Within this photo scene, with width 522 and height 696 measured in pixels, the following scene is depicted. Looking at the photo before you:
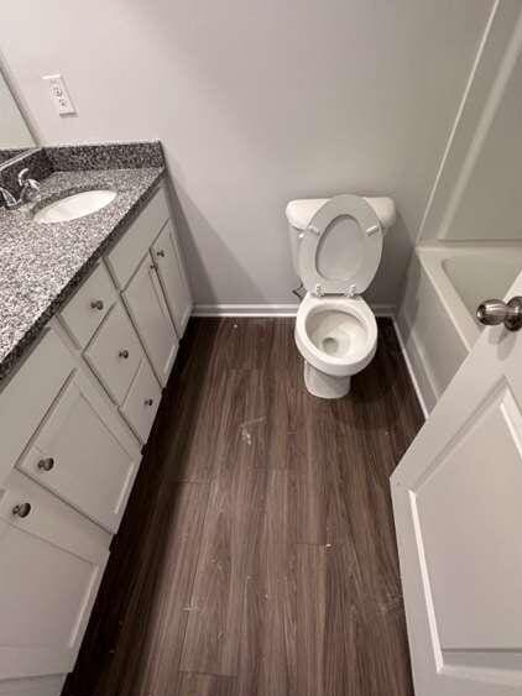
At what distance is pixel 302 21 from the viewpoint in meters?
1.15

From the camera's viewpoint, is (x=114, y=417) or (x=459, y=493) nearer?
(x=459, y=493)

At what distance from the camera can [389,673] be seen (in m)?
0.94

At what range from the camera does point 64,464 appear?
0.87 m

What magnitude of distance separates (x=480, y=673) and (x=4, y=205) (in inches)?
76.5

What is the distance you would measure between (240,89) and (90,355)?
3.67ft

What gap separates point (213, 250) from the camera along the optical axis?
5.81 ft

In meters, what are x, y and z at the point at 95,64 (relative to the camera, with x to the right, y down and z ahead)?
(-0.60, -1.03, 1.25)

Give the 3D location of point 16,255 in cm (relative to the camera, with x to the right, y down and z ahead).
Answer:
(-73, -28, 101)

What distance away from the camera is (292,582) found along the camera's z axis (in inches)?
43.1

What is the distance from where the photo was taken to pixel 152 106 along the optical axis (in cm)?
135

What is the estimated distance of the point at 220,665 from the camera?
965 millimetres

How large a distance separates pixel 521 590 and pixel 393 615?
2.11 feet

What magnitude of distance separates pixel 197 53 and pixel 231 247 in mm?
753

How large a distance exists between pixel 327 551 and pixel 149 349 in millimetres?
1008

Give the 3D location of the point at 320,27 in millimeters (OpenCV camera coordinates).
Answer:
(199, -1066, 1159)

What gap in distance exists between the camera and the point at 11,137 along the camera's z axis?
4.48 ft

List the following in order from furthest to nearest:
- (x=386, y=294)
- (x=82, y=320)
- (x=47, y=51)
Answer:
(x=386, y=294), (x=47, y=51), (x=82, y=320)

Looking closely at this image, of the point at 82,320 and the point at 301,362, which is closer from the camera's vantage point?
the point at 82,320

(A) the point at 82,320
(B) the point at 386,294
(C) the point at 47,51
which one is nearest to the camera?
(A) the point at 82,320

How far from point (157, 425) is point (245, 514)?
0.58 meters

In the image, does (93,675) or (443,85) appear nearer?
(93,675)

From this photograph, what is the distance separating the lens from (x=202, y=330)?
2005 millimetres
